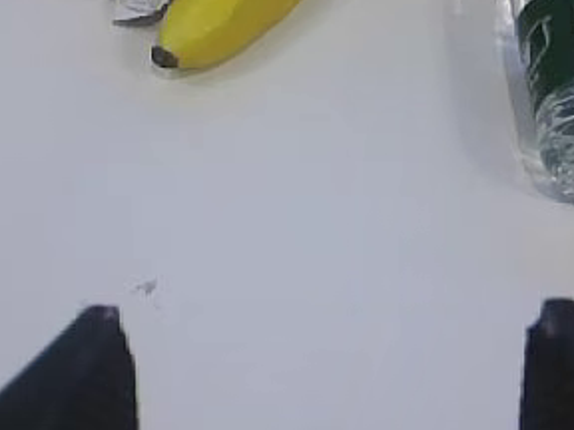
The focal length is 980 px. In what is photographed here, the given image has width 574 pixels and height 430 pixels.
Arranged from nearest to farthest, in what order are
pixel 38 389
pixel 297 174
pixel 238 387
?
pixel 38 389 < pixel 238 387 < pixel 297 174

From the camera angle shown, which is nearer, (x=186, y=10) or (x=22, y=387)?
(x=22, y=387)

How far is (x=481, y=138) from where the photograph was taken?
42.6 cm

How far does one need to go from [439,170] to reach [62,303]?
0.162 m

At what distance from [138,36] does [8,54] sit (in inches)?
2.25

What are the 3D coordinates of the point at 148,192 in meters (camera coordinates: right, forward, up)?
(-0.056, 0.402, 0.010)

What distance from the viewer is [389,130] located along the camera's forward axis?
425 millimetres

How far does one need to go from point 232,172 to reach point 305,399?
0.103 m

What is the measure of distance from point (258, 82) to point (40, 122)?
0.095m

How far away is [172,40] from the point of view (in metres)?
0.415

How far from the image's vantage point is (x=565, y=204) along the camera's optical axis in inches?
16.04

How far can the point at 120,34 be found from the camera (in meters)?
0.449

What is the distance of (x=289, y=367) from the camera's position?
14.29 inches

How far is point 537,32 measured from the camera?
1.335 ft

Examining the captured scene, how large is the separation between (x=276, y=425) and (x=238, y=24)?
173mm

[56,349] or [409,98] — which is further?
[409,98]

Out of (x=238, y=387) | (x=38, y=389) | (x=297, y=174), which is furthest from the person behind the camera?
(x=297, y=174)

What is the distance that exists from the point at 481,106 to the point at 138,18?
0.164m

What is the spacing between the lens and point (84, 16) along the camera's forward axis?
0.454 meters

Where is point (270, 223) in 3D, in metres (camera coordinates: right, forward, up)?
(-0.007, 0.396, -0.003)

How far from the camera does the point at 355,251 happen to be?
0.391 meters

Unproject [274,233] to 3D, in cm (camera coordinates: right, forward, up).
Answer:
(-0.5, 39.4, -0.7)
